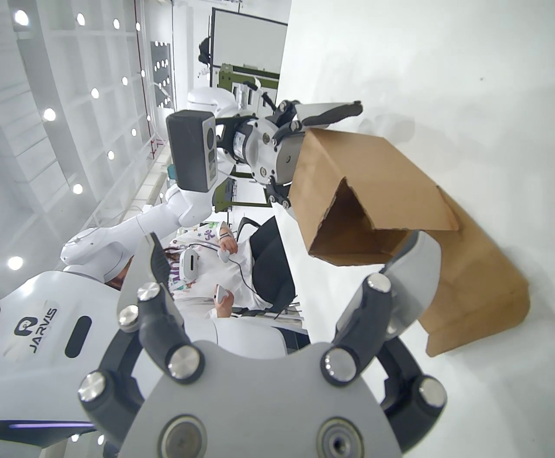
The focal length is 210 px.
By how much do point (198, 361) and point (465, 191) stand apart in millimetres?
169

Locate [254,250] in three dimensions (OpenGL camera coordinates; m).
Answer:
(-0.101, -0.178, -1.038)

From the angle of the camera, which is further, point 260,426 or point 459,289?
point 459,289

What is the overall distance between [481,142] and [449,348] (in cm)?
13.2

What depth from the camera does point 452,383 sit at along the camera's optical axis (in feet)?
0.41

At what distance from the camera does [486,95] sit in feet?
0.36

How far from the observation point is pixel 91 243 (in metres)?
0.48

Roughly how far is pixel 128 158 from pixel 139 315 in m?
7.03

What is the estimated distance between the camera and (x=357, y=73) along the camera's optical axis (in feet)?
0.78

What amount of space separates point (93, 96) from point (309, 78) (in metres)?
6.12

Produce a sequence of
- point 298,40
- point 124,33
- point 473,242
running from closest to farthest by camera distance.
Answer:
point 473,242, point 298,40, point 124,33

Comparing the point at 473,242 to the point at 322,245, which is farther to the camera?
the point at 322,245

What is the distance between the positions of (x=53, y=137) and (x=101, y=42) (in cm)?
241.5

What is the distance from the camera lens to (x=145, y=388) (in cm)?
34.1

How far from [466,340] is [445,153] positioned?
0.12 meters

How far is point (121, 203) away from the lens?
210.36 inches

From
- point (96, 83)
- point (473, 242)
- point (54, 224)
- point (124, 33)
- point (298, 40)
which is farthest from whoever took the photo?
point (124, 33)

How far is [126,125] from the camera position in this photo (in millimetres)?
5380

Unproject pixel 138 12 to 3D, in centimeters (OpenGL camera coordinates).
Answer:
(-354.3, 521.6, -491.5)

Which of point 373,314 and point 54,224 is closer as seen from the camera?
point 373,314

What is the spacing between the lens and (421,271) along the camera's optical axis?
0.07 meters

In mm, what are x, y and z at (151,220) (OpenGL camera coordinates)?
(-321, -17, -534)

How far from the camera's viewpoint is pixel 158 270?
0.10 m
